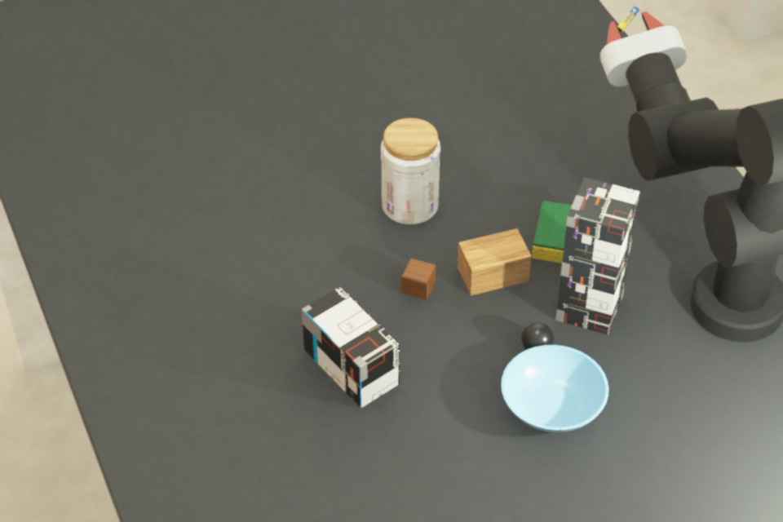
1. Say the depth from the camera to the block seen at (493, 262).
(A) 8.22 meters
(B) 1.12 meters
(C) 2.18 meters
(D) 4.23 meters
C
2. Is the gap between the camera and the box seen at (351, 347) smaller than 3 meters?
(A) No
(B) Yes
B
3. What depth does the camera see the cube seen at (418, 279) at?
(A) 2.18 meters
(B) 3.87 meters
A
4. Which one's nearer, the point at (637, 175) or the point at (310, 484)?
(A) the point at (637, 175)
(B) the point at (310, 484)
B
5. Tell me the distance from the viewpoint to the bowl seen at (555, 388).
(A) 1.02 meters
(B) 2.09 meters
B
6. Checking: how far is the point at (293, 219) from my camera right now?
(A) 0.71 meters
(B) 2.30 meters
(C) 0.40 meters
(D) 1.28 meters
B
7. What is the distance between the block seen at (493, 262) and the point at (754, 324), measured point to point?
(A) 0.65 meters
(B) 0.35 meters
B
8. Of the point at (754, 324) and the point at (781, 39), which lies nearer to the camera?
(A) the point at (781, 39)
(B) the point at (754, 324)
B
